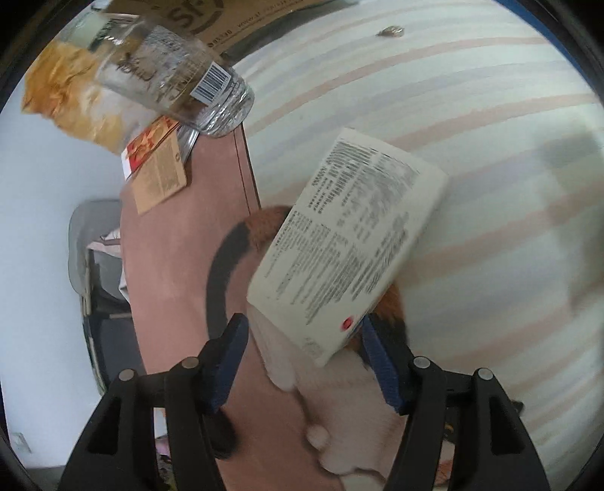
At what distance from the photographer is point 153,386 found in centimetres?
6.2

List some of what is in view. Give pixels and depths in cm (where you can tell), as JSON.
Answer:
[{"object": "yellow snack bag", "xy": [71, 94]}, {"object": "pink cartoon-print cloth", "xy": [177, 264], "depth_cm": 24.1}, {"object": "white carton", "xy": [347, 241], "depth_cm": 13.9}, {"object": "clear plastic bottle", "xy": [177, 71]}, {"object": "small brown card", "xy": [158, 174], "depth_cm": 26.9}]

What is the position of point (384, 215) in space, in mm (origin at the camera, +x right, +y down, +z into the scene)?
(47, -25, 131)

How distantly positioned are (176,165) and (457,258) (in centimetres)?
31.3

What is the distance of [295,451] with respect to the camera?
159mm

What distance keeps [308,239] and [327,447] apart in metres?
0.169

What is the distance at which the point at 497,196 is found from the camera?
111 millimetres

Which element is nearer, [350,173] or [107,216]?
[350,173]

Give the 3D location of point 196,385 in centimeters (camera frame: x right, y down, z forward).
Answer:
(-3.7, 4.3, 6.3)

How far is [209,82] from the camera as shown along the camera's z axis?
0.173 metres

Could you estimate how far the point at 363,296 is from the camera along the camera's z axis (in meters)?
0.131

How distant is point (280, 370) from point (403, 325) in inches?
3.96

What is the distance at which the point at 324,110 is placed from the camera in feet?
0.562

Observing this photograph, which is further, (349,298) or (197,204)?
(197,204)

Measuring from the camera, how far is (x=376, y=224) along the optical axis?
13.2 cm

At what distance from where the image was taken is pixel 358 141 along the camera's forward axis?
14.4 cm

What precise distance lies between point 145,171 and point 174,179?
0.311ft

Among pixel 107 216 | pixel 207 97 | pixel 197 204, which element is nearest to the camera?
pixel 207 97
